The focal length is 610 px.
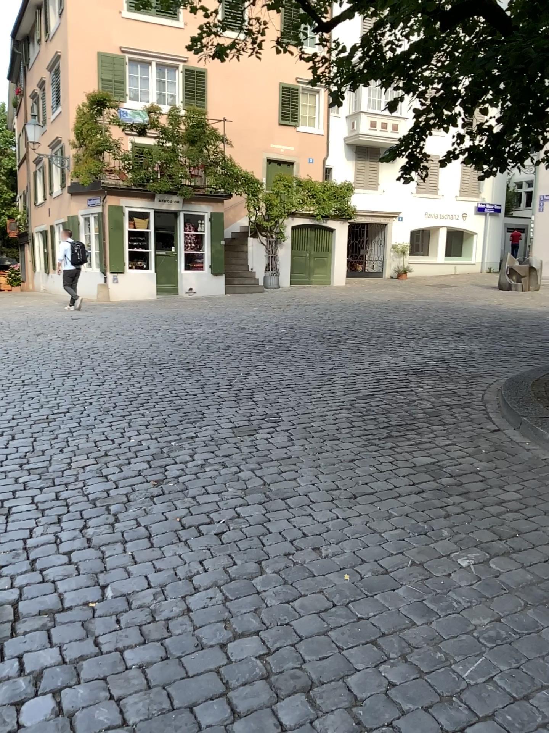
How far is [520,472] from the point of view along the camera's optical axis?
391cm

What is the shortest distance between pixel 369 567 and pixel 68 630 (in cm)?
129

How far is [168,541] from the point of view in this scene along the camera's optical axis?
9.88 feet

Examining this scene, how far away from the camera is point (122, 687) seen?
2.02 m

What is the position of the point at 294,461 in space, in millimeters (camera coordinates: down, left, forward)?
(650, -127, 4086)

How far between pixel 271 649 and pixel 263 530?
3.07 ft

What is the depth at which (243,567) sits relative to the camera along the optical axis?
2758 mm

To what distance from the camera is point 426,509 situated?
3.35m

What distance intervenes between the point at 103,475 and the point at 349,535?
5.54ft

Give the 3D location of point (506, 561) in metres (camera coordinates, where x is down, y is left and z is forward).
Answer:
(0.90, -1.06, 2.79)

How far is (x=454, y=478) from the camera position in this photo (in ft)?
12.5

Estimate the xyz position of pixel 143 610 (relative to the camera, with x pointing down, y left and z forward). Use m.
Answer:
(0.99, 0.54, 2.45)

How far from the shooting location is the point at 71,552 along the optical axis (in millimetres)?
2910

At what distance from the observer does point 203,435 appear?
4613mm

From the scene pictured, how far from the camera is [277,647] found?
2213 millimetres

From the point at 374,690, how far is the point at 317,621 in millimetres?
405
